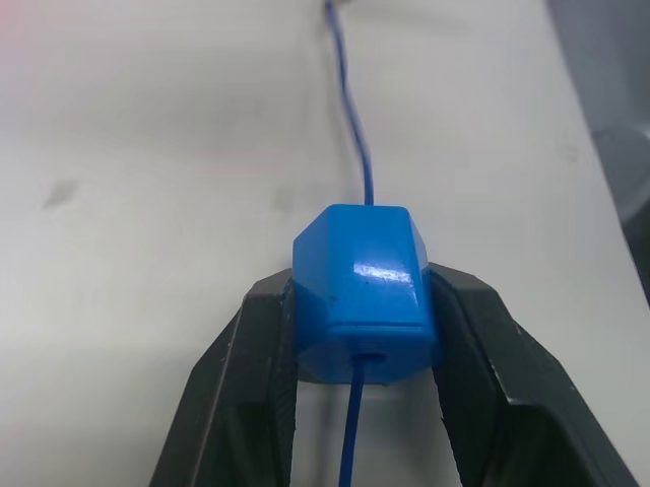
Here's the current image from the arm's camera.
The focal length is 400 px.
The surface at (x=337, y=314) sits 3 inches from the camera.
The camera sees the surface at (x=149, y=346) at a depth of 4 inches.
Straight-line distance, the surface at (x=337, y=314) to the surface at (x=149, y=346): 2 inches.
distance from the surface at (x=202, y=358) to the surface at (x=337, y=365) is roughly 1 inch
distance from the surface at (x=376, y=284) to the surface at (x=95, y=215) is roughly 3 inches
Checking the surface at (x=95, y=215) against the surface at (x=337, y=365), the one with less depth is the surface at (x=337, y=365).
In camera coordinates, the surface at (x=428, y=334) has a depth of 3 inches.
